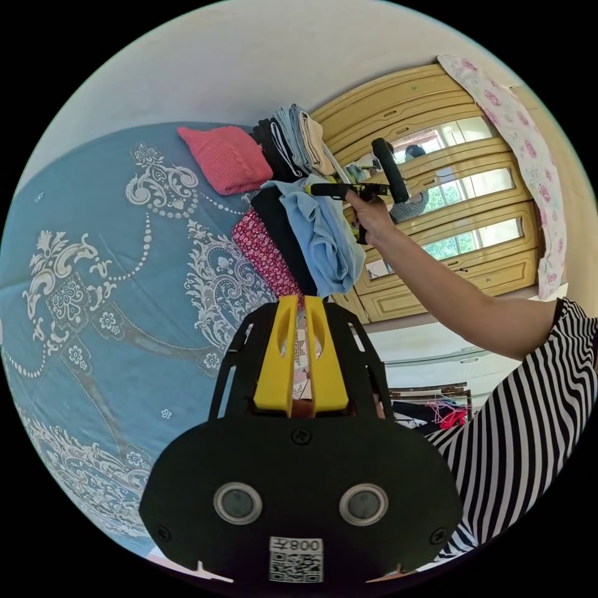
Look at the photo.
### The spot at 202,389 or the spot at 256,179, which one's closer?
spot at 202,389

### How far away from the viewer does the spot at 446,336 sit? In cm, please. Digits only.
138.0

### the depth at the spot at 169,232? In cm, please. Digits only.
35.8

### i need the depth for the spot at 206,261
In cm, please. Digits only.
43.3

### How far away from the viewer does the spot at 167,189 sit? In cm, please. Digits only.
35.3

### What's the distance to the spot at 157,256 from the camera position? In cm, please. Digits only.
33.3

